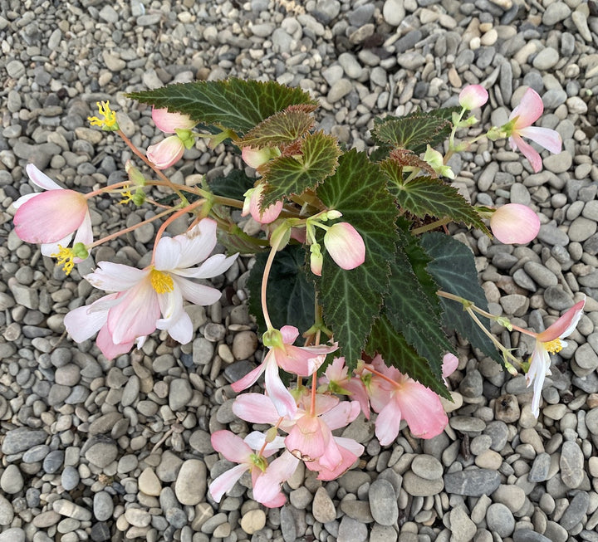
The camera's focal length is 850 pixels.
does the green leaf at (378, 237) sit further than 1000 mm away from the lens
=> Nope.
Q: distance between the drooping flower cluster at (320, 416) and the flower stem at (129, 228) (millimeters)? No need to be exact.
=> 168 mm.
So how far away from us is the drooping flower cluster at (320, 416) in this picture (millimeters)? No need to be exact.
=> 545 mm.
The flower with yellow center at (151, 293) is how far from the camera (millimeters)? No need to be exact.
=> 521 mm.
